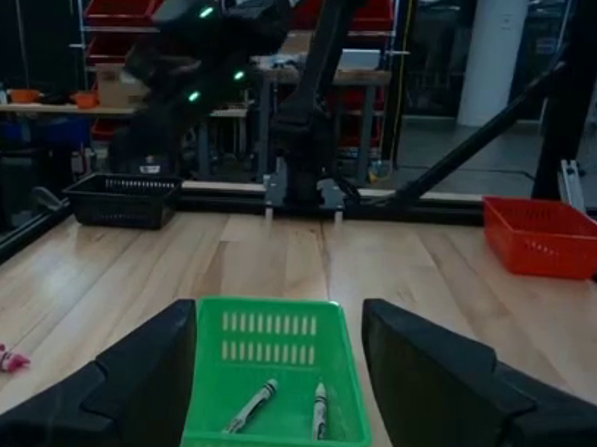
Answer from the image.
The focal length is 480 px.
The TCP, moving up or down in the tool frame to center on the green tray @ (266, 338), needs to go 6 inches down.
